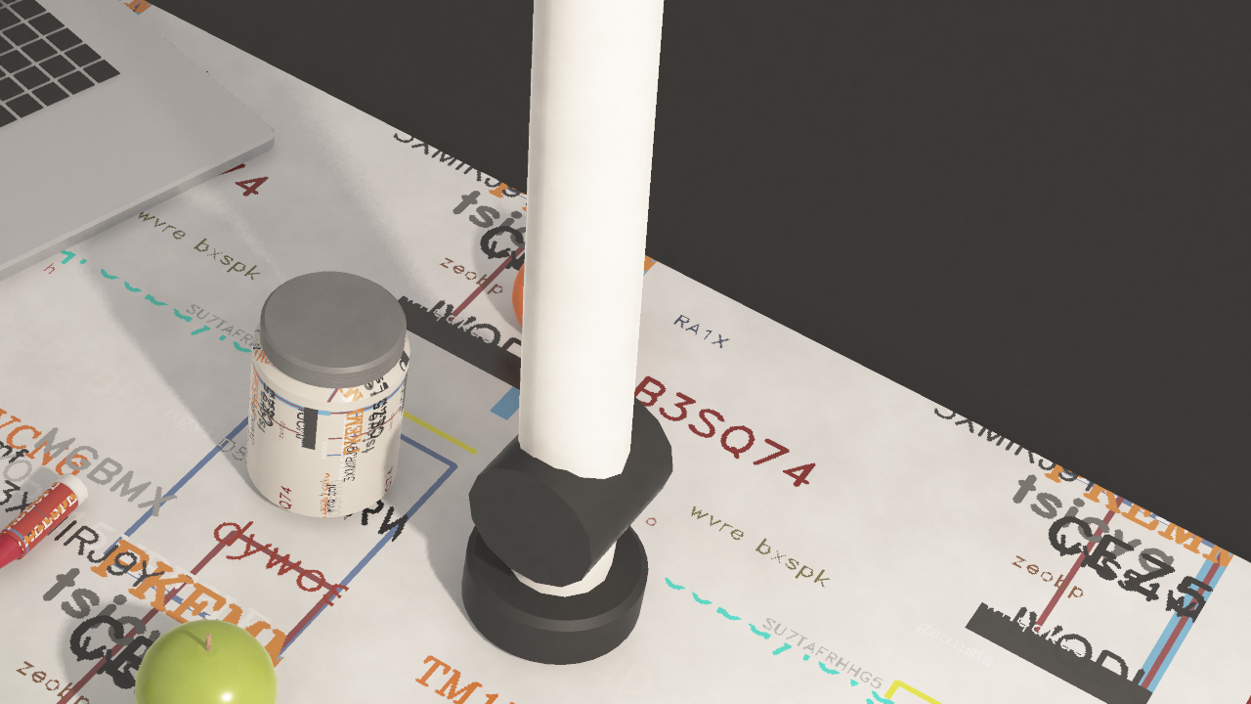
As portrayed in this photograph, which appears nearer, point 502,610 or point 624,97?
point 624,97

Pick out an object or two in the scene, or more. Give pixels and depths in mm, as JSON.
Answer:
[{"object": "jar", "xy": [326, 394], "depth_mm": 1342}]

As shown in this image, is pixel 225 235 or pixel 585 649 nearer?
pixel 585 649

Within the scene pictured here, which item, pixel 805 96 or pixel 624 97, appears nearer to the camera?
pixel 624 97

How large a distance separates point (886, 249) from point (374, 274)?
108.2cm

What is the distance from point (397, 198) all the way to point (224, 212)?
0.10m

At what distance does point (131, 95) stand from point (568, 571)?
19.32 inches

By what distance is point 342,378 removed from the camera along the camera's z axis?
1.34 metres

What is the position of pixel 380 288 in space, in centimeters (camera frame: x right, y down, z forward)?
(-12.8, -3.3, 137.7)

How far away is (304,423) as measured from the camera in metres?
1.35

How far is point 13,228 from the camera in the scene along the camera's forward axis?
151.8 cm

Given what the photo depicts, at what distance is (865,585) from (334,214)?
0.40 meters

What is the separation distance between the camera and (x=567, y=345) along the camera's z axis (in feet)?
4.05

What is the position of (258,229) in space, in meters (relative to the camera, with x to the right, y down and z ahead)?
(-0.218, -0.073, 1.564)

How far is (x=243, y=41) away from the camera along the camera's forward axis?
8.672 feet

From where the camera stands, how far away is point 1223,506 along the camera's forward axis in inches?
93.27

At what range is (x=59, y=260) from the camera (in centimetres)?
152.2

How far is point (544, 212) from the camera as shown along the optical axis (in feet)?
3.90
